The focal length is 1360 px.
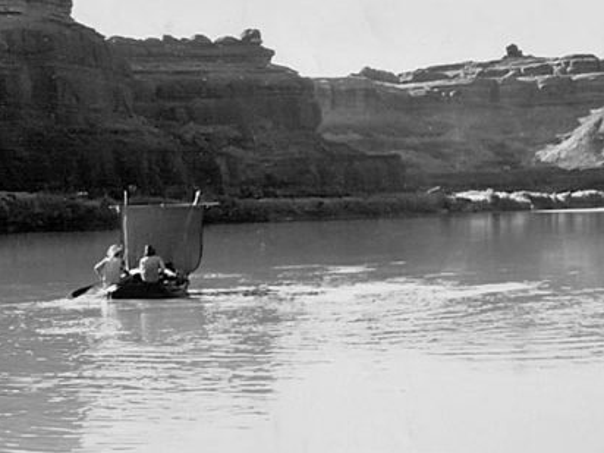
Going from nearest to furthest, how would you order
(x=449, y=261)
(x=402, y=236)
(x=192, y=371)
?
(x=192, y=371)
(x=449, y=261)
(x=402, y=236)

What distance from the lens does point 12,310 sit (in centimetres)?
3371

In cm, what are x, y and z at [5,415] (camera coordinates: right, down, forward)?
(-385, 246, 1785)

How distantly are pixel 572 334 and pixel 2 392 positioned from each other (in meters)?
10.5

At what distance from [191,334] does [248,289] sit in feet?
36.6

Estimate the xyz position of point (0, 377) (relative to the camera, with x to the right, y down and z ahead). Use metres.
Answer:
(-4.73, 2.38, 21.63)

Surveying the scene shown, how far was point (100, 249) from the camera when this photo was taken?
211 ft

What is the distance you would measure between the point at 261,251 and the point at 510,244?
489 inches

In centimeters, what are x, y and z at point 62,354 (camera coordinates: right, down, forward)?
(-426, 227, 2441)

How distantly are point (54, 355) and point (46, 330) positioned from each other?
4427 mm

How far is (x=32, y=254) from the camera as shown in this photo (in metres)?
61.5

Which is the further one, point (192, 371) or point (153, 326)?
point (153, 326)

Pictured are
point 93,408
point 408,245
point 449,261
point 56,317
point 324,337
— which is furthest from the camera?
point 408,245

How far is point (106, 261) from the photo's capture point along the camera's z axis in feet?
116

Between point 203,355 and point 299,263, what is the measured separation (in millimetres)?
27986

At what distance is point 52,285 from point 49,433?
25.7 meters

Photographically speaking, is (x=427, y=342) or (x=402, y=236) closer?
(x=427, y=342)

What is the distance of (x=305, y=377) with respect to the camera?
20.7 meters

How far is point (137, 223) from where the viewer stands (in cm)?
3643

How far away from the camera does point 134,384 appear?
20.3 m

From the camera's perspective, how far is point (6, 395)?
1971 cm

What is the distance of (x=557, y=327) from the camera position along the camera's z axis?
26133 millimetres
